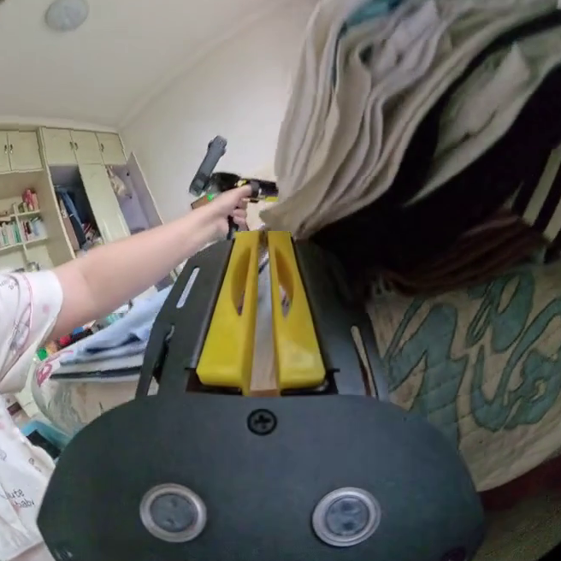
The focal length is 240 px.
The z-distance from the camera to the spot at pixel (233, 134) is 2.76 metres.
Going straight from the spot at pixel (102, 181) to the spot at pixel (212, 91) covers 2.15 metres.
The range from the camera to the spot at pixel (57, 137) is 2.16 metres.
In this photo, of the spot at pixel (212, 91) and the spot at pixel (137, 121), the one closer to the camera is the spot at pixel (212, 91).
Measured from the camera, the spot at pixel (102, 181) is 2.86 metres away.
A string stretched from the spot at pixel (233, 134) to the spot at pixel (231, 116) would measure 0.26 metres.
The spot at pixel (57, 137) and the spot at pixel (137, 121) sit about 1.39 metres from each other.
